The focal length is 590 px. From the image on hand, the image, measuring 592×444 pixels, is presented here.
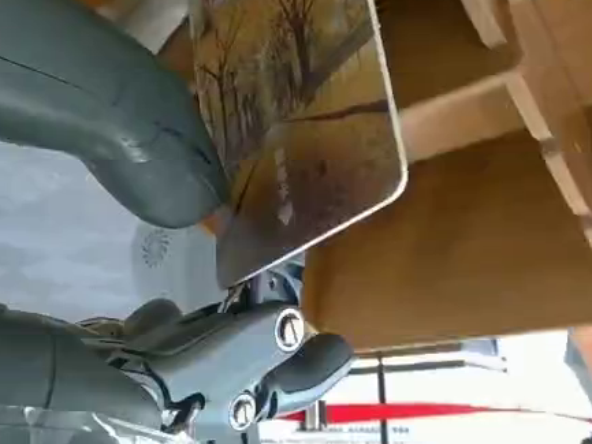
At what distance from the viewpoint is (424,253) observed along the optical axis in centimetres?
20.0

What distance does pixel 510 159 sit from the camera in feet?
0.625

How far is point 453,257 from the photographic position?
19.4cm

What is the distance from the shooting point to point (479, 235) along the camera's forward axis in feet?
0.626

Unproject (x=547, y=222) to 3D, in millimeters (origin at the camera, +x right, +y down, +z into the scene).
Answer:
(72, 0, 179)

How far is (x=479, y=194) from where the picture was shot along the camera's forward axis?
19.4cm

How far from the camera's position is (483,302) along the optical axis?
185mm

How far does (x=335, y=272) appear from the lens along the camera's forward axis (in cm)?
22.0

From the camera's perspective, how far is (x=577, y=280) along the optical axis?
0.560 ft

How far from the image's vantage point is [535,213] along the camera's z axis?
18.2 cm
